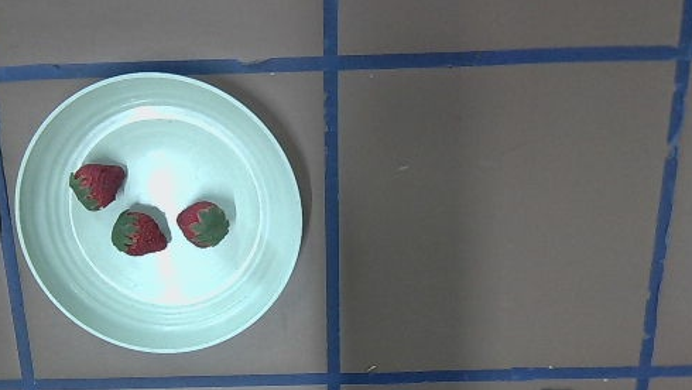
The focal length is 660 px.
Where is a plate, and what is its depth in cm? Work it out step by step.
Location: (188, 144)
Edge pixels: (16, 213), (301, 213)
Span in the image = 301 − 16 = 285 px
Real span ≈ 19.8 cm
Depth = focal length × real span ÷ span in the image = 660 × 19.8 ÷ 285 = 45.9 cm
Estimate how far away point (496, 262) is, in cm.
48.6
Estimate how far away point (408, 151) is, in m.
0.47
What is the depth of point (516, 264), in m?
0.49
